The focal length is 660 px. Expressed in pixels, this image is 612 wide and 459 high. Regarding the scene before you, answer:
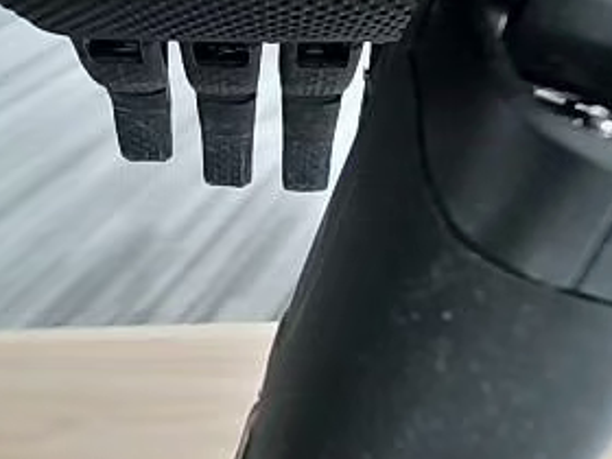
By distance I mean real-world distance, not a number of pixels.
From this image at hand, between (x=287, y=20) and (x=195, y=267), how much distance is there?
0.86m

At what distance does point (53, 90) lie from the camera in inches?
29.72

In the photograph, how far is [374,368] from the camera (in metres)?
0.07

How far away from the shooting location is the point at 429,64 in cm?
5.9

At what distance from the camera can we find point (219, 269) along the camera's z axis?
966mm

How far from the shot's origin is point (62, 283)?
755 millimetres

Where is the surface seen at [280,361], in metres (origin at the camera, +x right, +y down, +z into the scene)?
(-0.003, 0.015, 0.080)

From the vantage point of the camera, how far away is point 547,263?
5.7 cm

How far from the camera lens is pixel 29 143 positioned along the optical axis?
72.8 centimetres

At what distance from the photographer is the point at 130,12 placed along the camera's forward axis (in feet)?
0.29

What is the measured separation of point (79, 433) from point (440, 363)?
0.52m

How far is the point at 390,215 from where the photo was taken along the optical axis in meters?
0.06

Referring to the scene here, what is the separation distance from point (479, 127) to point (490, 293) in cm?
1.5

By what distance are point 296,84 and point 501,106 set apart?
0.08 m

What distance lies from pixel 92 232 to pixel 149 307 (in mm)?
127

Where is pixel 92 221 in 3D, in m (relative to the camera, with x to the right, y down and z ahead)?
(-0.258, -0.011, 0.793)

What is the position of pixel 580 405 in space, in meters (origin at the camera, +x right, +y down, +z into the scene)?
(0.026, 0.016, 0.066)

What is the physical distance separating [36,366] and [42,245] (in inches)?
9.94
